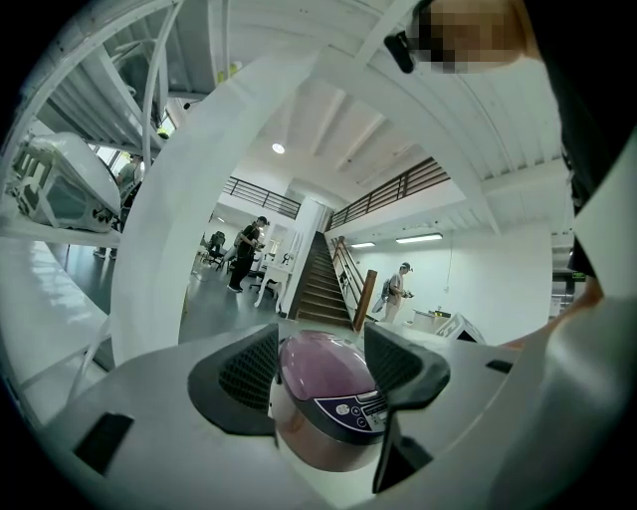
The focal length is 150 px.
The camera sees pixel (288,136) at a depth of 588 centimetres.
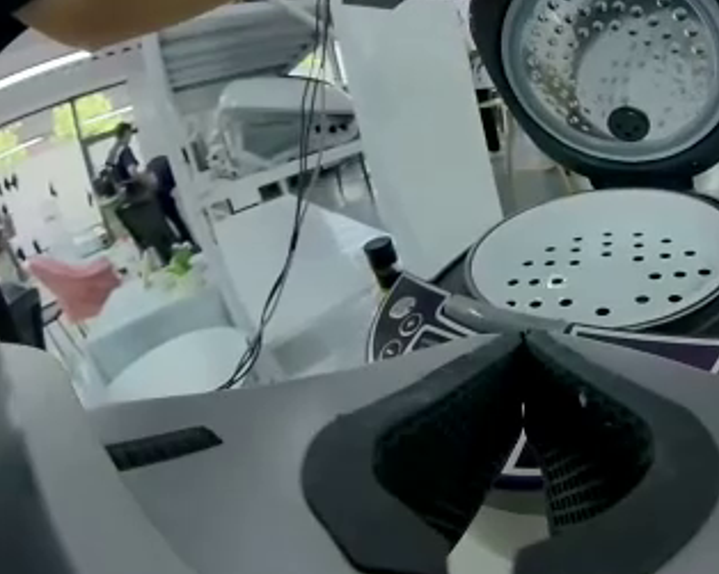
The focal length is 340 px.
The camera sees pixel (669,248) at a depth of 24 centimetres.
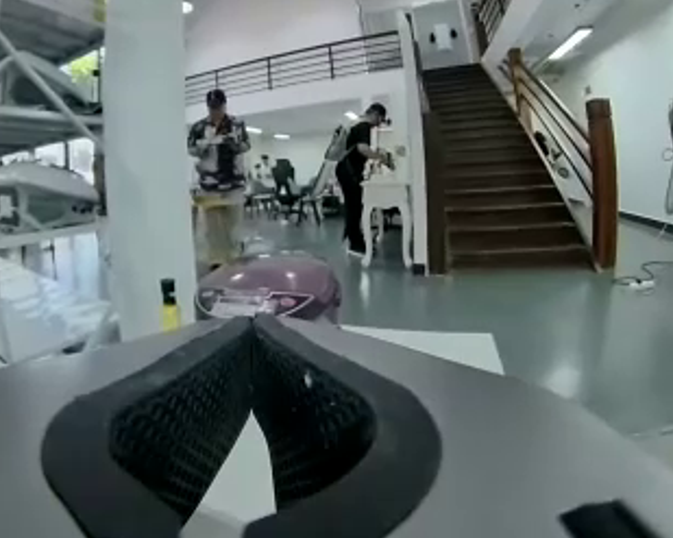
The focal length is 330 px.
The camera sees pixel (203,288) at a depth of 59 centimetres.
